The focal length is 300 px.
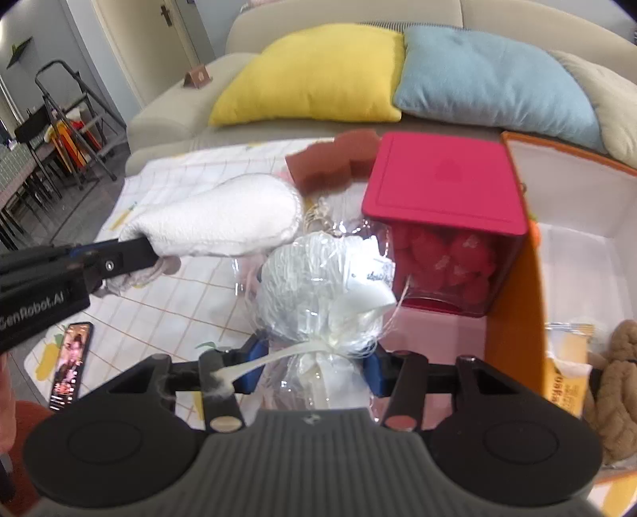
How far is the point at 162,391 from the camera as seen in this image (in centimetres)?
6.6

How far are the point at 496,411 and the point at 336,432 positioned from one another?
3.8 cm

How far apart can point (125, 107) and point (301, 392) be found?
8.336ft

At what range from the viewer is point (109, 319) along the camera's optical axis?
35.5cm

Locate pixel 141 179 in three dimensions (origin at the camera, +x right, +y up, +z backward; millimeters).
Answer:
(-404, 206, -583)

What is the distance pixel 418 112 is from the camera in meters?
0.44

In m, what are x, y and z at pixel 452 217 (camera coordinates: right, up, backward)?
(0.091, 0.034, -0.183)

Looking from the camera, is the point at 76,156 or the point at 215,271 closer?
the point at 215,271

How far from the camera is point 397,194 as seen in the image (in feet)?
0.67

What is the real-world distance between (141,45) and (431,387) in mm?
2868

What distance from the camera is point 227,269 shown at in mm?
357

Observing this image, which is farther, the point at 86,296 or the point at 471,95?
the point at 471,95

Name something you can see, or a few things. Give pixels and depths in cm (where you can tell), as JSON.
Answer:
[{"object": "red-lidded jar", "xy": [446, 191], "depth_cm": 19.7}, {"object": "orange box", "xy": [534, 278], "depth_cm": 14.7}, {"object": "brown plush", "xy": [621, 378]}]

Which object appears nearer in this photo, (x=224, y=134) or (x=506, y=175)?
(x=506, y=175)

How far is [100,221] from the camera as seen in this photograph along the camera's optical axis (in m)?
1.42

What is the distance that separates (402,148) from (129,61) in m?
2.58

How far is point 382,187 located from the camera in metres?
0.21

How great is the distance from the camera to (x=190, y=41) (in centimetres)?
206.4
